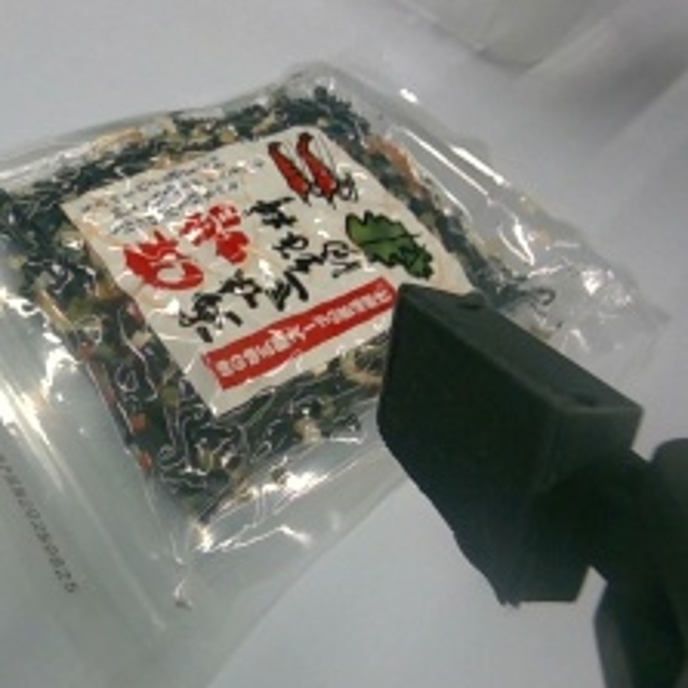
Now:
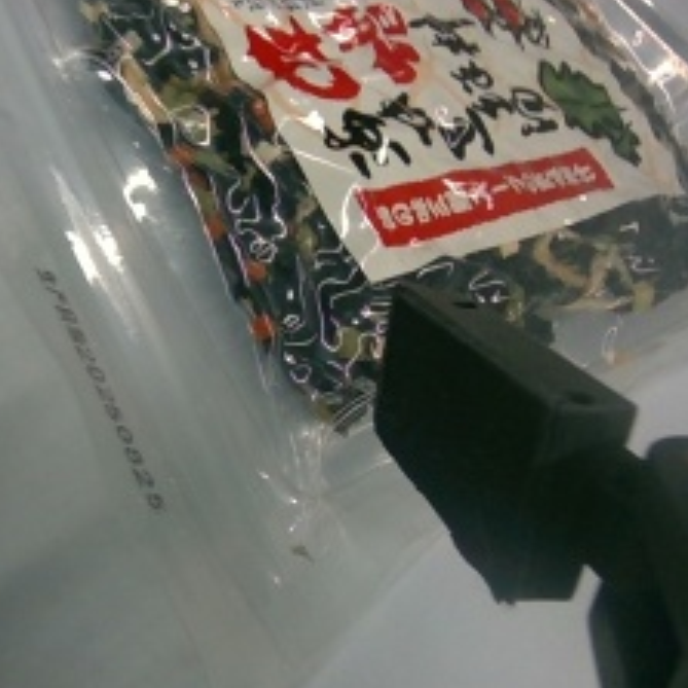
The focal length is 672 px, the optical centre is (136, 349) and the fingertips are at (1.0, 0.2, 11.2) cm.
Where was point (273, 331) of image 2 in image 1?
[152, 462]
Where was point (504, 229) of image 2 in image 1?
[315, 356]
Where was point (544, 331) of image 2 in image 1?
[352, 422]
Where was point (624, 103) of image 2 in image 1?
[419, 230]
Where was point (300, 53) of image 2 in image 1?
[163, 257]
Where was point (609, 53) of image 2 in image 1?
[409, 190]
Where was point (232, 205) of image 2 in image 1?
[119, 381]
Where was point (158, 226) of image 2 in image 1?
[71, 406]
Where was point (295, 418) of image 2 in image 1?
[171, 517]
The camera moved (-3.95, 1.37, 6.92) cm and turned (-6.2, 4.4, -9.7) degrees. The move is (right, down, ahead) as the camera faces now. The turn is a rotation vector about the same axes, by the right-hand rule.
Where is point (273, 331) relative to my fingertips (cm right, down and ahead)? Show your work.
Match in image 1: (152, 462)
Lens distortion: small
Without the rotation = (152, 462) rotated by (6.2, -4.4, 9.7) degrees = (88, 385)
Parallax in x = 88 − 273 = -185 px
Pixels from centre = 88 − 136 = -48 px
Depth = (focal length × move right − pixels from centre × move ahead) ÷ parallax = (672 × (-3.95) − (-48) × 6.92) ÷ (-185) = (-2654.4 − (-332.16)) ÷ (-185) = -2322.24 ÷ (-185) = 12.6 cm
Right of the camera = (x − centre x) × depth ÷ focal length = (273 − 136) × 12.6 ÷ 672 = 2.6 cm
Down from the camera = (y − centre y) × depth ÷ focal length = (331 − 349) × 12.6 ÷ 672 = -0.3 cm
Offset = (right, down, depth) − fingertips = (2.6, -0.3, 12.6) − (1.0, 0.2, 11.2) = (1.6, -0.5, 1.4) cm
Between the fingers? maybe
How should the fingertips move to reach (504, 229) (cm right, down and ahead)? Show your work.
Match in image 1: (315, 356)
Lens distortion: small
Without the rotation = (315, 356) rotated by (6.2, -4.4, 9.7) degrees = (264, 309)
Parallax in x = 264 − 504 = -240 px
Pixels from centre = 264 − 136 = 128 px
Depth = (focal length × move right − pixels from centre × move ahead) ÷ parallax = (672 × (-3.95) − 128 × 6.92) ÷ (-240) = (-2654.4 − 885.76) ÷ (-240) = -3540.16 ÷ (-240) = 14.8 cm
Right of the camera = (x − centre x) × depth ÷ focal length = (504 − 136) × 14.8 ÷ 672 = 8.1 cm
Down from the camera = (y − centre y) × depth ÷ focal length = (229 − 349) × 14.8 ÷ 672 = -2.6 cm
Offset = (right, down, depth) − fingertips = (8.1, -2.6, 14.8) − (1.0, 0.2, 11.2) = (7.1, -2.8, 3.6) cm
Between the fingers? no
